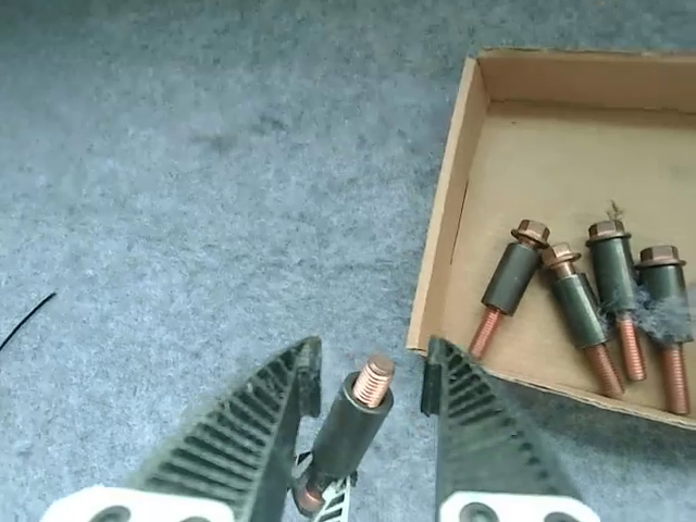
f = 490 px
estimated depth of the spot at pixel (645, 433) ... 22.4 centimetres
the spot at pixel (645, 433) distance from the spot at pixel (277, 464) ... 20.1 centimetres
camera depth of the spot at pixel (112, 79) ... 39.3 centimetres
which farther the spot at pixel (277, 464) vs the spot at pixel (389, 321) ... the spot at pixel (389, 321)
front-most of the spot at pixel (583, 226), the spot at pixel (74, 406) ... the spot at pixel (583, 226)
